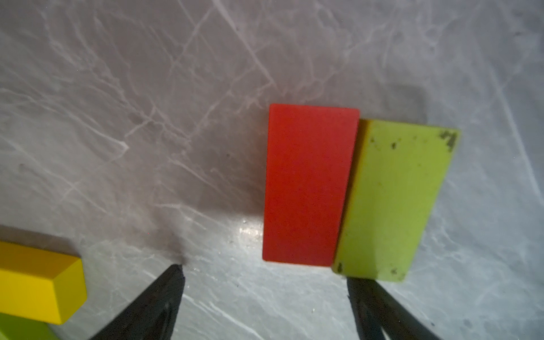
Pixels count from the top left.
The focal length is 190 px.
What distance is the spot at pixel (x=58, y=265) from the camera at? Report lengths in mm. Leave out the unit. 99
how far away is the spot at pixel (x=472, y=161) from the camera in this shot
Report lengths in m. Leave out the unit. 0.079
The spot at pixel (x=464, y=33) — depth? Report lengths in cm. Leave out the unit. 6.7
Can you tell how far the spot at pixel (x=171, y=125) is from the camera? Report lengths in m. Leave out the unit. 0.082
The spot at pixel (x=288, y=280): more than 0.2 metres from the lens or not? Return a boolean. False
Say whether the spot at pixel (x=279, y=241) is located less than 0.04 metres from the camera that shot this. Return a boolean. False
